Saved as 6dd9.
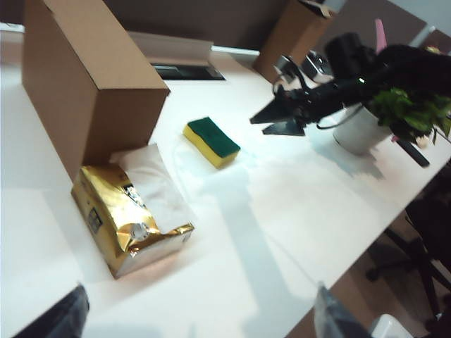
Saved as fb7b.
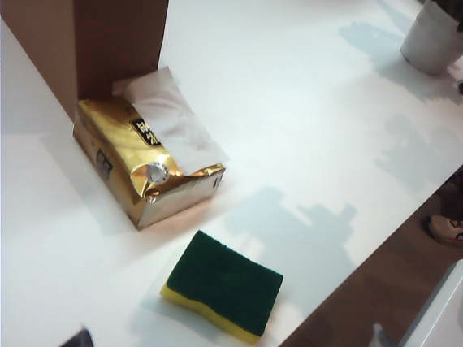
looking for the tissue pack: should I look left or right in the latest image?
Left.

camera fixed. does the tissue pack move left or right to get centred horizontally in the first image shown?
Right.

